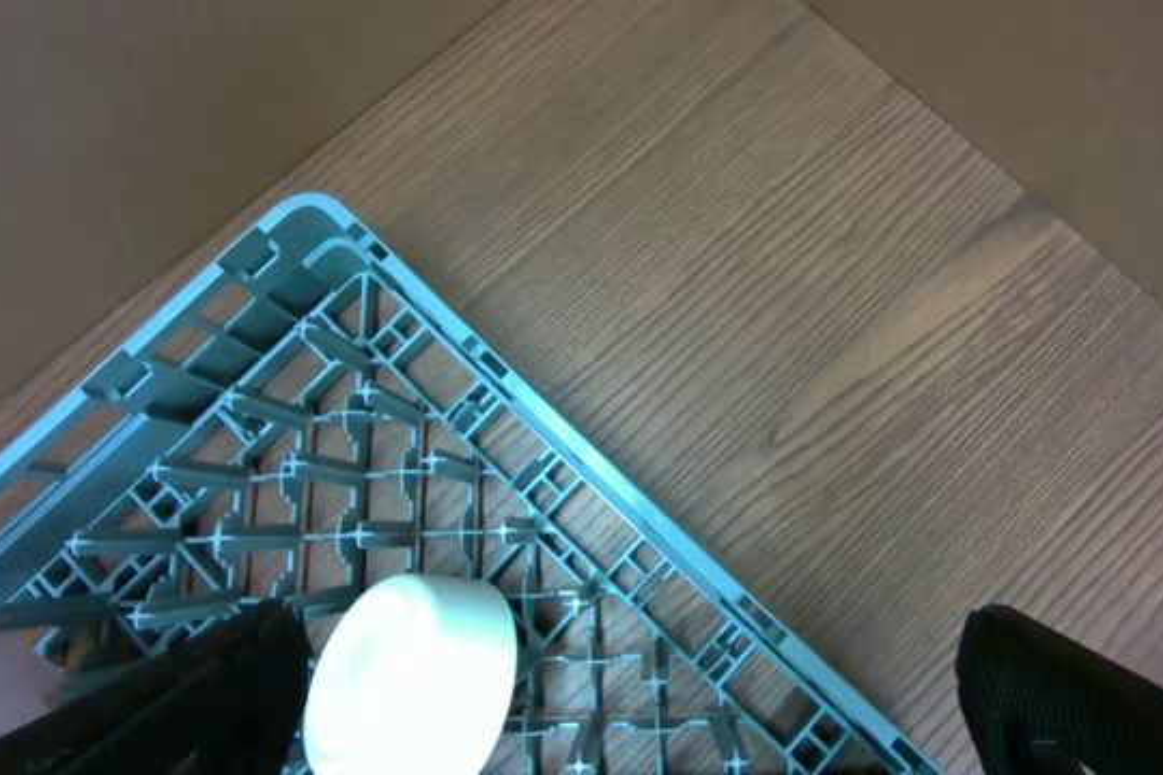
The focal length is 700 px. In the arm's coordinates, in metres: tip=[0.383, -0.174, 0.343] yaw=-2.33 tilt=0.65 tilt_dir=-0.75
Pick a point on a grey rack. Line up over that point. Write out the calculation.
Grey rack: pixel (304, 448)
Where the gripper would land: (639, 563)
Offset right in the image ≈ -0.218 m
Offset up in the image ≈ 0.070 m
Image right, in the arm's axes = (cos(yaw), sin(yaw)) = (cos(-2.33), sin(-2.33)) = (-0.688, -0.725)
Image up, in the arm's axes = (-sin(yaw), cos(yaw)) = (0.725, -0.688)
Move = offset right · image right + offset up · image up = -0.218 · (-0.688, -0.725) + 0.070 · (0.725, -0.688) = (0.201, 0.110) m
New position = tip + move = (0.383, -0.174) + (0.201, 0.110) = (0.584, -0.064) m
Distance to move = √(0.201² + 0.110²) = 0.229 m
Lined up already (within 0.02 m)? 0.229 ≥ 0.02, so no
